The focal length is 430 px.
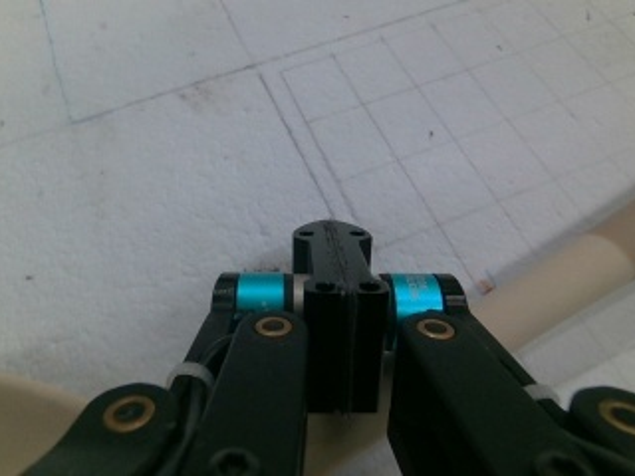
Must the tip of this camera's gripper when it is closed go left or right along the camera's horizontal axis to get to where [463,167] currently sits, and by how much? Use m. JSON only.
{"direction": "right", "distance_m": 0.041}

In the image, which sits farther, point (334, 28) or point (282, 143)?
point (334, 28)

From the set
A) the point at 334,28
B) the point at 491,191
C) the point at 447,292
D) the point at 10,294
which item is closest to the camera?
the point at 447,292

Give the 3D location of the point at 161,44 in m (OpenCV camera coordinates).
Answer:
(-0.055, -0.069, 0.148)

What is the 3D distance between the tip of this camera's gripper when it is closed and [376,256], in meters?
0.014

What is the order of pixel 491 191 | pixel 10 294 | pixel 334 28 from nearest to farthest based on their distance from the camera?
pixel 10 294 → pixel 491 191 → pixel 334 28

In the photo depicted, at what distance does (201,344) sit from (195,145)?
0.249 ft

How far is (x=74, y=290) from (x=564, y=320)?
4.93 inches

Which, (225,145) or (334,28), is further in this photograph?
(334,28)

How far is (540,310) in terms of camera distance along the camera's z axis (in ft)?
0.347

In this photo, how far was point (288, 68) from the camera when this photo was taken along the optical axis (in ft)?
0.476

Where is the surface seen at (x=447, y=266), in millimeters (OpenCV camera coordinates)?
(34, 8, 116)

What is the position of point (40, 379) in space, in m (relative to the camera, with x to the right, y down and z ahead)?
(-0.065, 0.033, 0.095)

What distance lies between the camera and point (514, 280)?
115mm

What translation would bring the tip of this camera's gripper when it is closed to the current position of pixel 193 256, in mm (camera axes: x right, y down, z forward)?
(-35, -1, 0)

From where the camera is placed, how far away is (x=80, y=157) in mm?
125

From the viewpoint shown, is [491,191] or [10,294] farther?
[491,191]

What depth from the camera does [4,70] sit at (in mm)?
139

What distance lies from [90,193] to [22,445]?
0.220ft

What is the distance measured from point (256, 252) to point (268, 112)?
0.049 meters

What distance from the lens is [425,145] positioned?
13.3 cm

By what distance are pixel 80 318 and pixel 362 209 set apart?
8.0cm

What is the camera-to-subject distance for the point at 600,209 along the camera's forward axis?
12.7cm

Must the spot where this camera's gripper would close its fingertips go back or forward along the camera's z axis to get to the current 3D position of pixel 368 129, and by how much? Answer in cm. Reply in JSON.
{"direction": "forward", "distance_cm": 2.2}

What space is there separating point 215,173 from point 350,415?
77 mm

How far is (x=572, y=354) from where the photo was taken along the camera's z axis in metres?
0.108

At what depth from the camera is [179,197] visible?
0.121 m
